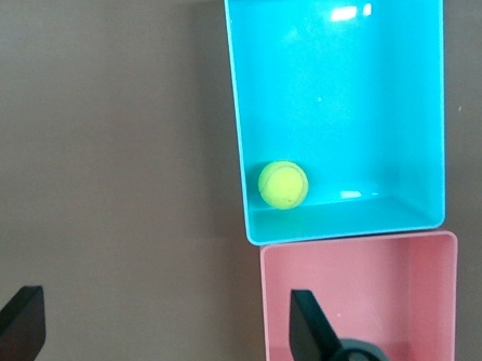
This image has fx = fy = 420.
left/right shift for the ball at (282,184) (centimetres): right by 12.2
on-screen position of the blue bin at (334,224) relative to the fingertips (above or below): above
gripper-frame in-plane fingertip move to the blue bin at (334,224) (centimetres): right by 18.9 / down by 8.2
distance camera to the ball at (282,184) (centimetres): 53.3
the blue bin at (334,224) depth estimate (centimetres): 53.5
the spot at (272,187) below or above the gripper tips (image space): above
